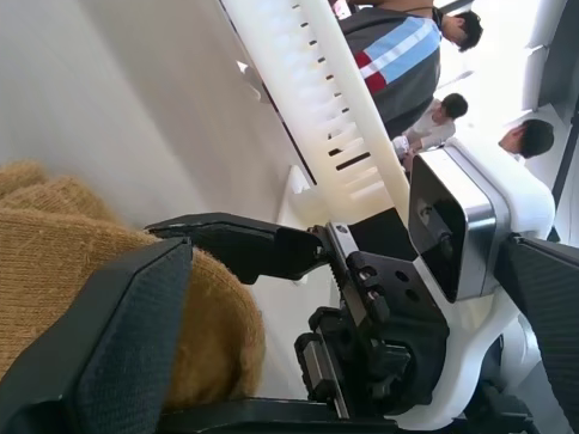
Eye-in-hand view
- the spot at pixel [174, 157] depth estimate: 0.255 m
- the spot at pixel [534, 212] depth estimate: 0.118 m
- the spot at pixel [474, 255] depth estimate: 0.122 m
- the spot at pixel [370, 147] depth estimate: 0.259 m
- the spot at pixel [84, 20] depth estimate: 0.232 m
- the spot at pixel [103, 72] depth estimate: 0.227 m
